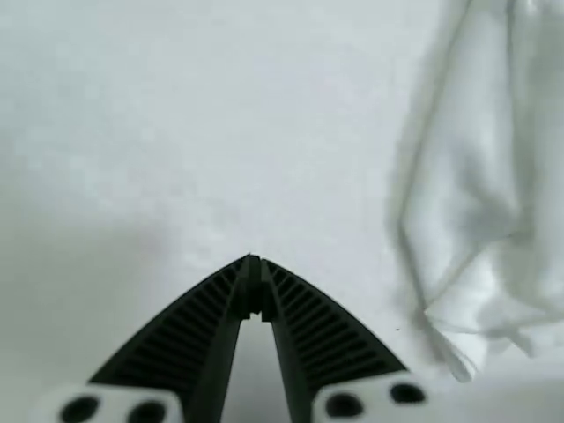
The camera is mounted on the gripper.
Question: Determine whether the white shirt near (493,176) is located at a distance greater than 300 millimeters from the camera. (Y/N)
Answer: N

Question: whats closer to the camera the point at (548,119) or the point at (518,245)
Answer: the point at (548,119)

Question: What's the spatial distance between the white shirt near (493,176) and the point at (518,245)? [millimeters]
Answer: 38 millimeters

Question: The point at (294,243) or the point at (123,57), farther from camera?
Answer: the point at (294,243)

Question: Where along the depth axis is the point at (72,151), counting from the camera? [millimeters]
Answer: 164 millimeters

Question: distance from the point at (333,125) to the point at (294,243)? [millimeters]
Answer: 57 millimeters

